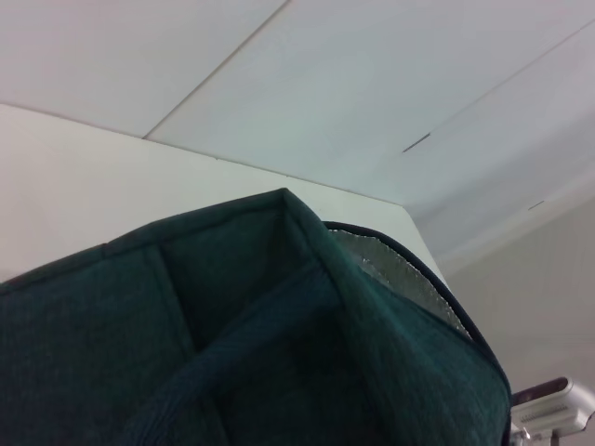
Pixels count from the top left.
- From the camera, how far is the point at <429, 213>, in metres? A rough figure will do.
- 1.09 metres
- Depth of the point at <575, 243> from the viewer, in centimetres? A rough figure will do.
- 151 centimetres
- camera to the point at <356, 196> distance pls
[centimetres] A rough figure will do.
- 85 centimetres
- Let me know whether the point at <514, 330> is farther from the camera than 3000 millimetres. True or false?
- false
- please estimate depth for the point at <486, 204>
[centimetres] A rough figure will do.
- 118 centimetres
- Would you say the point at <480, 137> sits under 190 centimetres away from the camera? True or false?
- true
